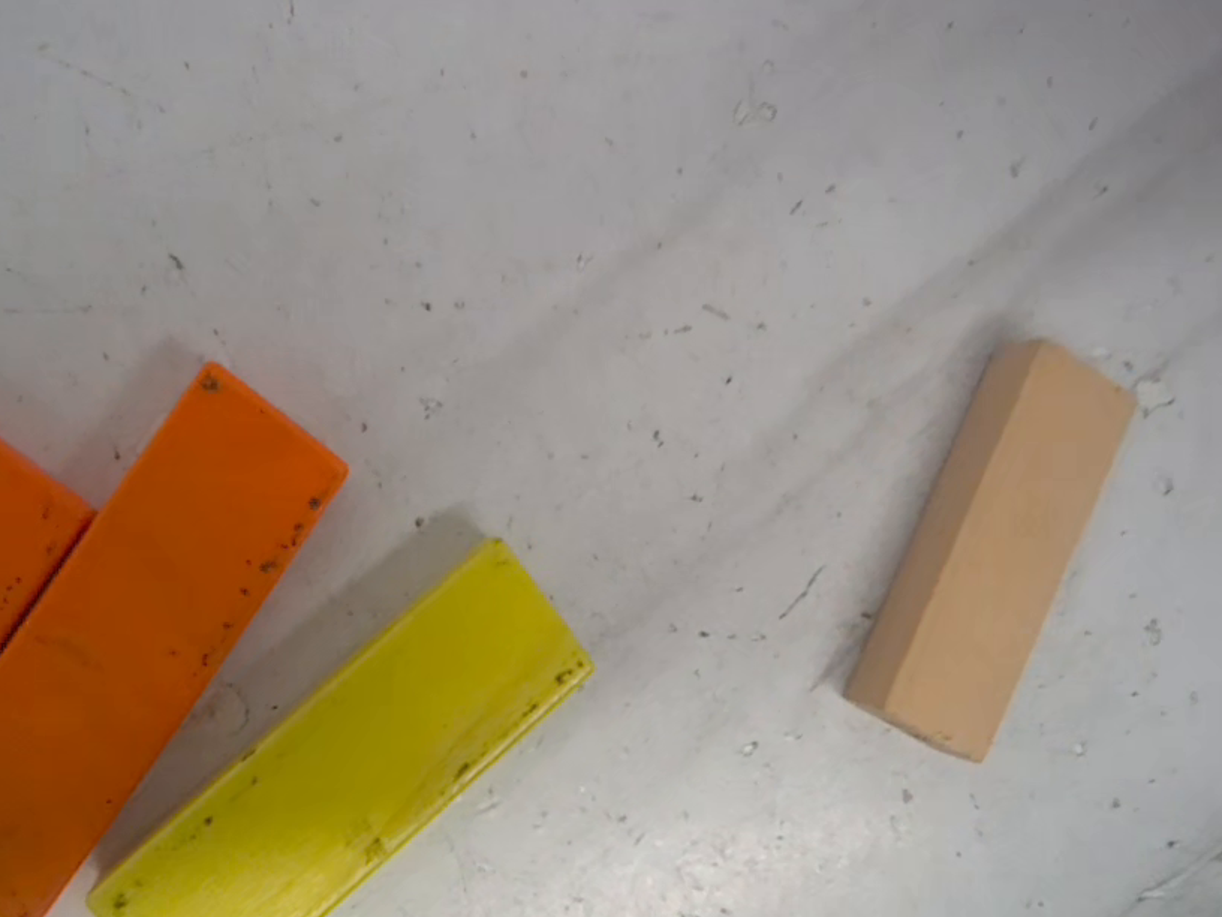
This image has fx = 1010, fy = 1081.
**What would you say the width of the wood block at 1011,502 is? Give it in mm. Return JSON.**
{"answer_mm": 29}

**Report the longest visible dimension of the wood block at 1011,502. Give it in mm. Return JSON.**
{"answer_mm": 75}

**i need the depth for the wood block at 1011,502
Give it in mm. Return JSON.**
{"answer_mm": 195}

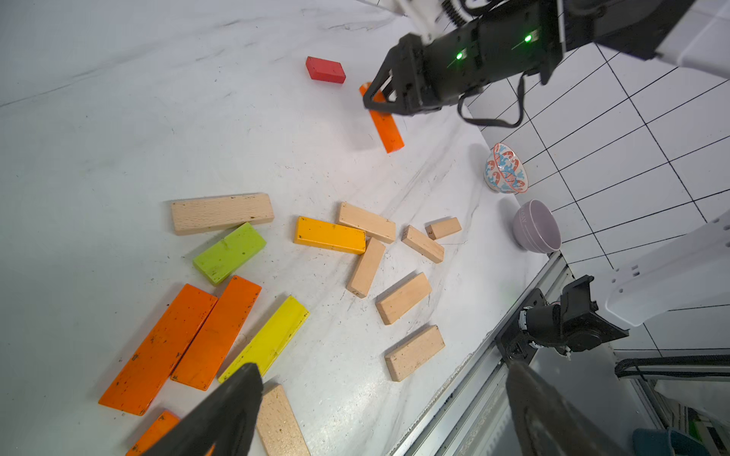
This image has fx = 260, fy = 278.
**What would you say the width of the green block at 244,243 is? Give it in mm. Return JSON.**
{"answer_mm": 30}

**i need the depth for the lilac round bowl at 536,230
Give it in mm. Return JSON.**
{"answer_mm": 526}

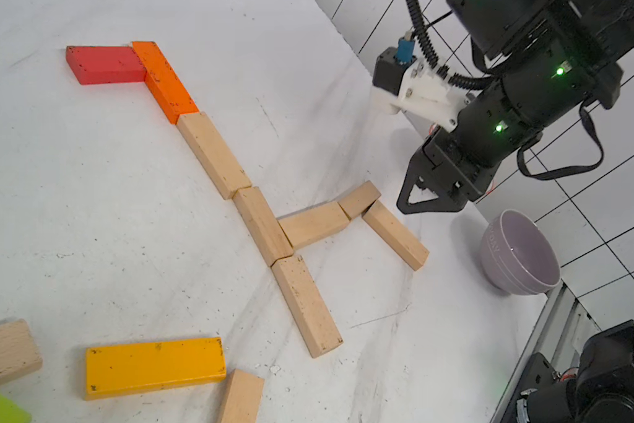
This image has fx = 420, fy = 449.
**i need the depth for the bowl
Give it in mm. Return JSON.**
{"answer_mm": 520}

